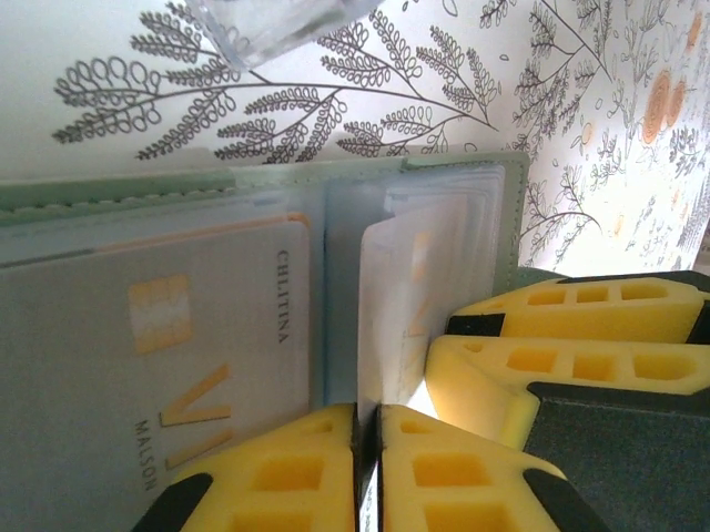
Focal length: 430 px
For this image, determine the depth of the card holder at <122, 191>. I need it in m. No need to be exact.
0.06

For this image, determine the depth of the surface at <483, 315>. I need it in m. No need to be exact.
0.12

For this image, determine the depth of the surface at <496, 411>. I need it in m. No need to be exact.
0.09

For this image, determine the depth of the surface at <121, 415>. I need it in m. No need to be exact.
0.06

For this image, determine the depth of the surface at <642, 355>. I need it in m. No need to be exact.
0.09

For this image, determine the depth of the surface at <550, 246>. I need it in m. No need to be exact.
0.18

